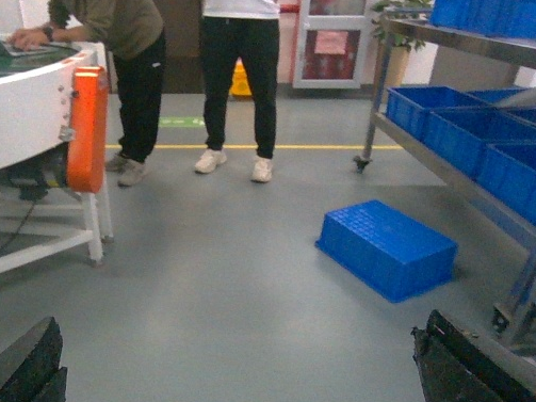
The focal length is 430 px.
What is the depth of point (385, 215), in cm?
190.9
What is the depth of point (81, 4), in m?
2.01
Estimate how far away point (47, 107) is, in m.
1.30
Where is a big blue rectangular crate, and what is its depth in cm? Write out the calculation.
Pixel: (400, 257)
Edges: (325, 217), (443, 282)
Span in the image = √((443 − 325)² + (282 − 217)²) = 135 px
Real span ≈ 54.3 cm
Depth = focal length × real span ÷ span in the image = 430 × 54.3 ÷ 135 = 173.0 cm
